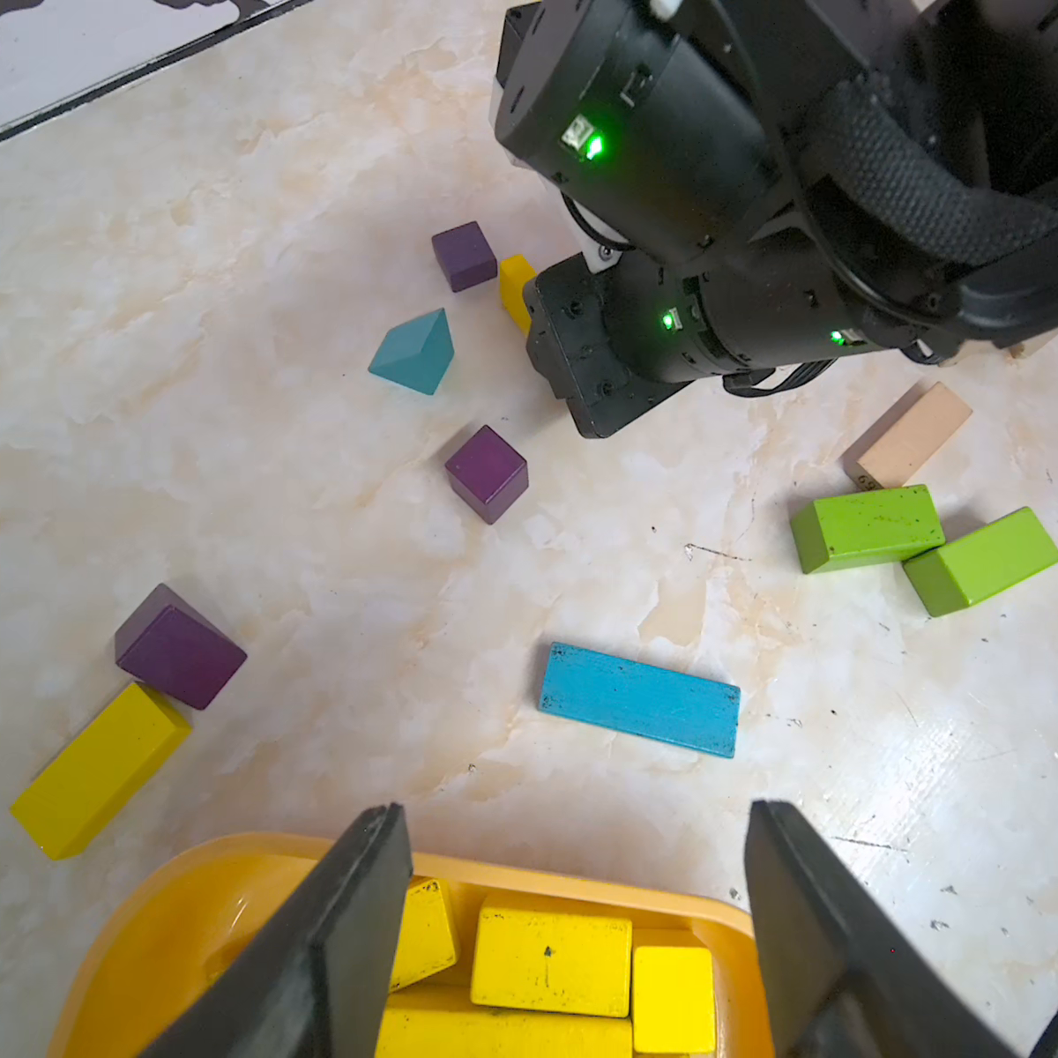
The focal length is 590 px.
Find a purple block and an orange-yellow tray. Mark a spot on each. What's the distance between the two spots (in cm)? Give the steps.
Purple block: at (176, 645), depth ≈ 25.9 cm
Orange-yellow tray: at (158, 917), depth ≈ 19.8 cm
Difference in the image plane ≈ 8.0 cm
Depth difference = 25.9 - 19.8 = 6.1 cm
Distance = √(difference in the image plane² + depth difference²) = √(8.0² + 6.1²) = 10.1 cm
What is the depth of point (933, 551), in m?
0.290
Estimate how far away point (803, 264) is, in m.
0.154
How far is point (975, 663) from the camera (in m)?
0.298
